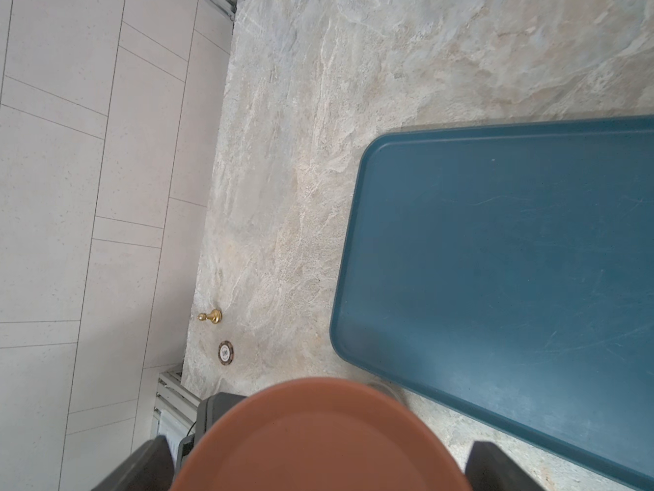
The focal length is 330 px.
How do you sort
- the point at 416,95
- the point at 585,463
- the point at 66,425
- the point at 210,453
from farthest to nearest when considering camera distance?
the point at 66,425
the point at 416,95
the point at 585,463
the point at 210,453

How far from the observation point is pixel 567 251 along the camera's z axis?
303mm

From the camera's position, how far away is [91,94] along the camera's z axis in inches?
21.46

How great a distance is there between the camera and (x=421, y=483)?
7.3cm

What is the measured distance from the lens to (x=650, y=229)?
0.28m

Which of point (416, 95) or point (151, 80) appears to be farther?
point (151, 80)

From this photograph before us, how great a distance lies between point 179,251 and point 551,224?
0.64 meters

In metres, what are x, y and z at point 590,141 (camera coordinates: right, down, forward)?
(0.233, -0.085, 0.306)

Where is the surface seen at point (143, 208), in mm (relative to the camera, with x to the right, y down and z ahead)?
(-351, -64, 624)

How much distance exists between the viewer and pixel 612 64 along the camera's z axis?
0.31m

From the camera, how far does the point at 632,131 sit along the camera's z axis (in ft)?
0.95

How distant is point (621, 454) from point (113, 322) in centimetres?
72.8

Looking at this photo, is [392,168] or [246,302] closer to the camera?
[392,168]

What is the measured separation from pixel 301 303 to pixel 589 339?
0.33 meters

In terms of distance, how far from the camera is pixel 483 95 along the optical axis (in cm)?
36.7

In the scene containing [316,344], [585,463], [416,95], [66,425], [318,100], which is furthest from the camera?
[66,425]

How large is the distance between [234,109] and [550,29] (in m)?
0.49

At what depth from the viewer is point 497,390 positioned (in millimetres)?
321

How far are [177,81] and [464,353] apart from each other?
663 millimetres

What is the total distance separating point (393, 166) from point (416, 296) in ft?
0.50

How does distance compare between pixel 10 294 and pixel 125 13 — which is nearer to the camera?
pixel 10 294

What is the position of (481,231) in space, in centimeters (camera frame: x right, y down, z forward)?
(15.9, -1.2, 34.8)

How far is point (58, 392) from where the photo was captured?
0.55 m
